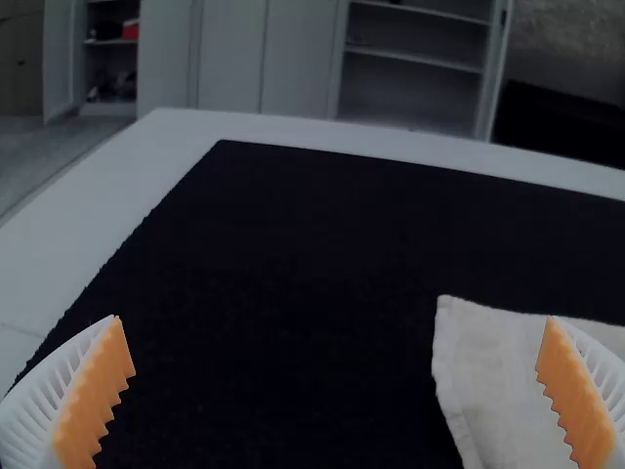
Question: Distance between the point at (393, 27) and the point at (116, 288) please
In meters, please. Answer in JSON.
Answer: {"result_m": 3.640}

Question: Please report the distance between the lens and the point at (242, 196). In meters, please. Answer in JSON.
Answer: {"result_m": 0.674}

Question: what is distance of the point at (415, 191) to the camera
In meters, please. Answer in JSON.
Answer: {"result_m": 0.762}

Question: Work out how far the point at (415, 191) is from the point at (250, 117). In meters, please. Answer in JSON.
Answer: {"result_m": 0.454}

